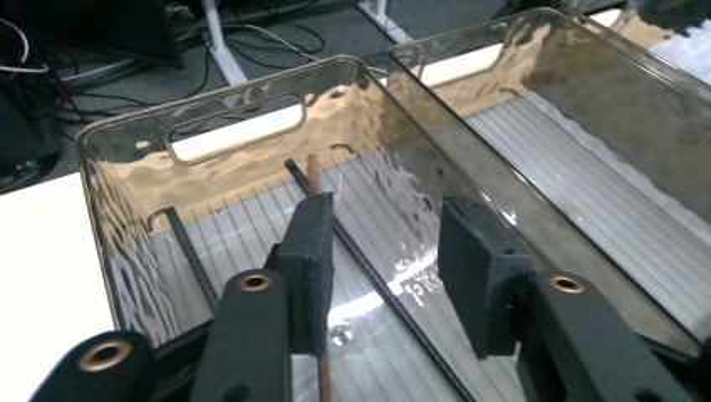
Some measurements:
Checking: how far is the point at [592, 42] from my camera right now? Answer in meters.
Looks like 0.268 m.

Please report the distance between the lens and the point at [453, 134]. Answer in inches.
It's roughly 7.9 in from the lens.

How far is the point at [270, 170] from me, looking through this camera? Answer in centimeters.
The point at [270, 170] sits about 25.4 cm away.

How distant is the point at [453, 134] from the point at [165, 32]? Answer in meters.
Straight line: 1.231 m.

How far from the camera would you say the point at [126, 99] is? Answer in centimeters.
127.1 cm from the camera.

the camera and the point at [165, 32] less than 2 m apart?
Yes

